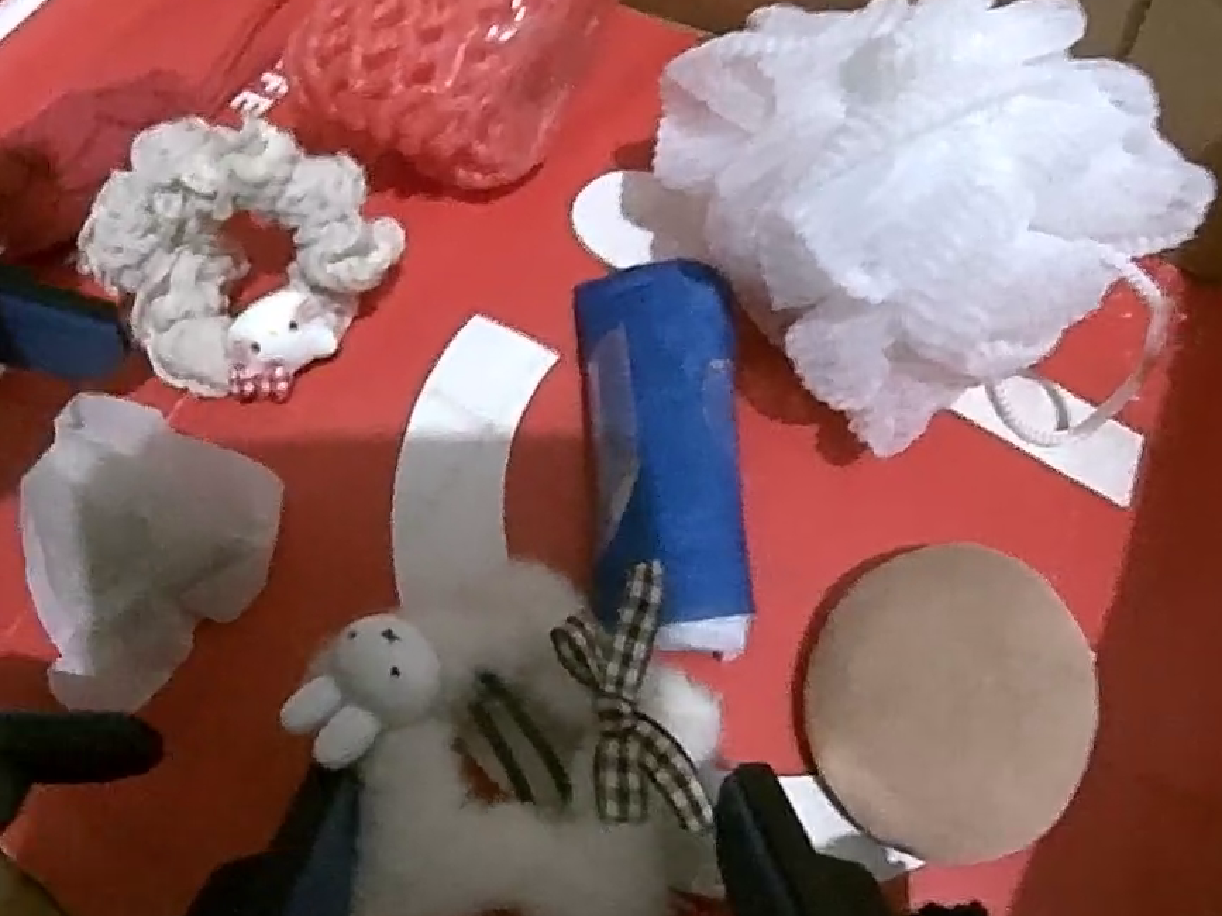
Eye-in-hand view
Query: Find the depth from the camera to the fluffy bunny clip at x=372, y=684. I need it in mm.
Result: About 123 mm.
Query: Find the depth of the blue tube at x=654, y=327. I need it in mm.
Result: About 148 mm.
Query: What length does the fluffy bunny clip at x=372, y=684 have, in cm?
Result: About 2.2 cm.
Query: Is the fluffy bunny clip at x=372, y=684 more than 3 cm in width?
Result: No.
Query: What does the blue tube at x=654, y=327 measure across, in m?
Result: About 0.025 m.
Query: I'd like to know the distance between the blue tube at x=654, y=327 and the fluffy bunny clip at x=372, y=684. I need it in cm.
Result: About 7.8 cm.
